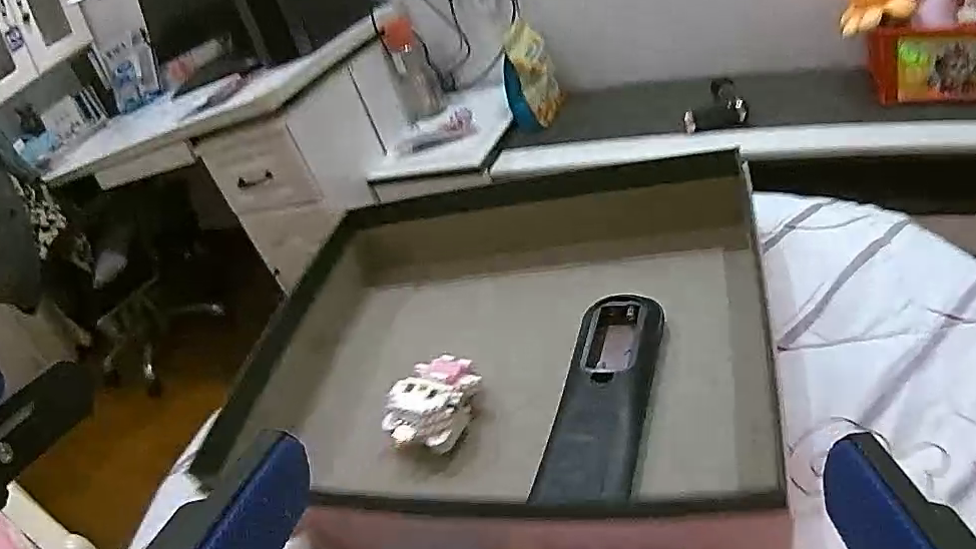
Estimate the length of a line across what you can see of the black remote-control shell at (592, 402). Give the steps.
Physical size ~ 4.5 cm
Endpoints: (561, 393), (649, 420)
Apparent size = sqrt((649 - 561)**2 + (420 - 393)**2) = 92 px
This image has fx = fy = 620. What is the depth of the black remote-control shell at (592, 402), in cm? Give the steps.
Depth = focal length * physical size / apparent size = 620 * 4.5 / 92 = 30.3 cm
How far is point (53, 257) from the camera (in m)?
1.35
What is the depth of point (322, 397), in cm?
36.2
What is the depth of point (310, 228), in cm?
127.8
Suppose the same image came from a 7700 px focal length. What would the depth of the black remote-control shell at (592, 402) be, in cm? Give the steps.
Depth = focal length * physical size / apparent size = 7700 * 4.5 / 92 = 376.6 cm
